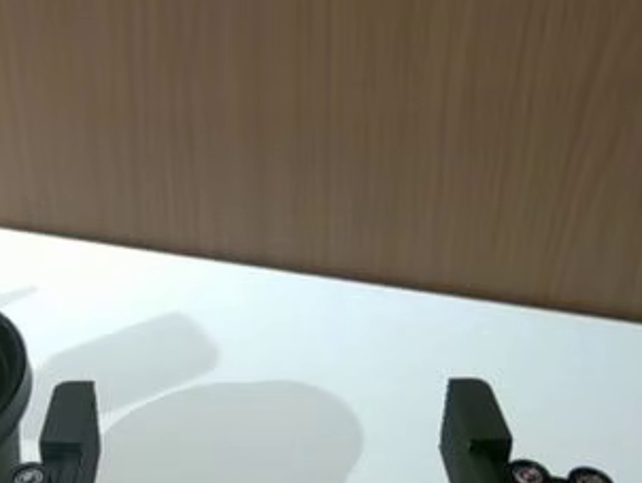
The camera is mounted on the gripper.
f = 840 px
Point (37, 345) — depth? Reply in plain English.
Maybe 0.397 metres.
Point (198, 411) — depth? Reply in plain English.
Maybe 0.363 metres.
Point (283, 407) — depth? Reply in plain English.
Maybe 0.368 metres.
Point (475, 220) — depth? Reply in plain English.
Maybe 0.428 metres.
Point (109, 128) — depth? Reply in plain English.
Maybe 0.449 metres.
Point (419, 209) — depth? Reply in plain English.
Maybe 0.432 metres.
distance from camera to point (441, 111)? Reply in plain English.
Around 0.405 metres.
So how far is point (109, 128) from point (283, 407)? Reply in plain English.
0.186 metres
